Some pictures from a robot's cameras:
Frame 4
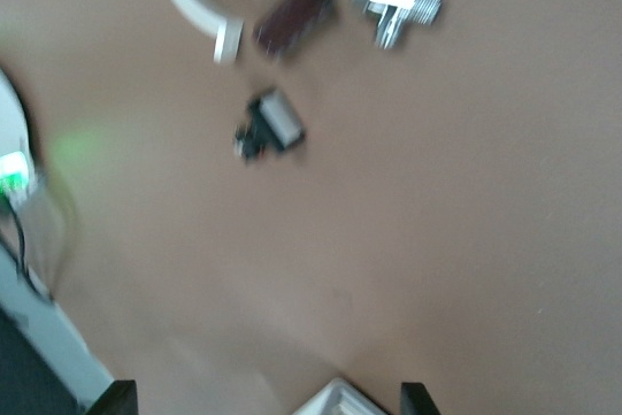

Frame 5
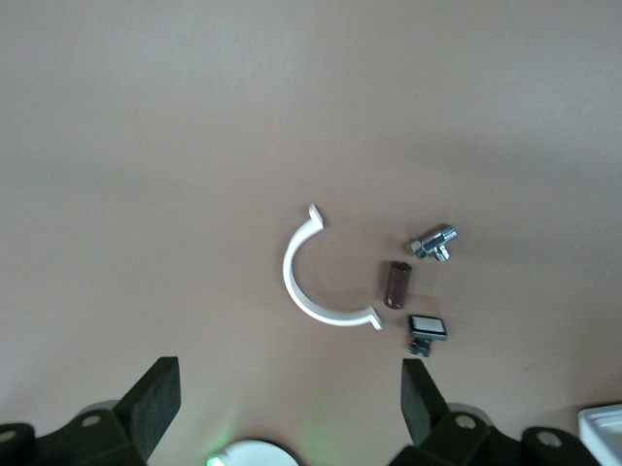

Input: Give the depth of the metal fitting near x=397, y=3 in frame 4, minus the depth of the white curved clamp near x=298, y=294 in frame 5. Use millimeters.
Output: -248 mm
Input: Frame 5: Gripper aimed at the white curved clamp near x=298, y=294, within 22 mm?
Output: No
